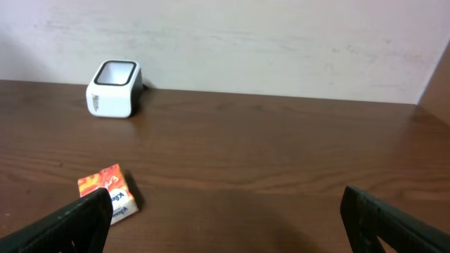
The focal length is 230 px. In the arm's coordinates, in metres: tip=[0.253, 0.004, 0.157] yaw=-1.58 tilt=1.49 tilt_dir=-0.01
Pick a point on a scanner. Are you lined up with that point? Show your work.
Scanner: at (113, 88)
Where the gripper would land, going straight down: below the picture
Error right in the picture: about -0.212 m
Error up in the picture: about 0.354 m
Picture right, in the arm's axes = (cos(yaw), sin(yaw)) = (cos(-1.58), sin(-1.58)) = (-0.009, -1.000)
Picture up, in the arm's axes = (-sin(yaw), cos(yaw)) = (1.000, -0.009)
Move = error right * picture right + error up * picture up = -0.212 * (-0.009, -1.000) + 0.354 * (1.000, -0.009) = (0.356, 0.209) m
New position = tip + move = (0.253, 0.004) + (0.356, 0.209) = (0.609, 0.213) m
Distance to move = sqrt(0.356^2 + 0.209^2) = 0.413 m
Lined up (within 0.02 m)? 0.413 >= 0.02, so no
